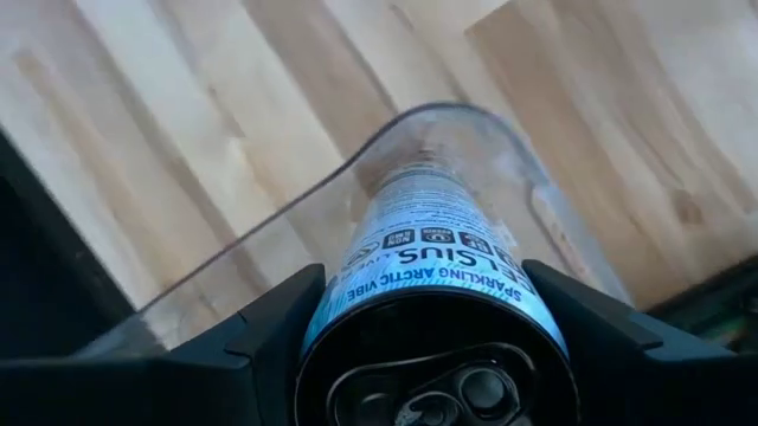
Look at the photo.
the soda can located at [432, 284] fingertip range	41 millimetres.
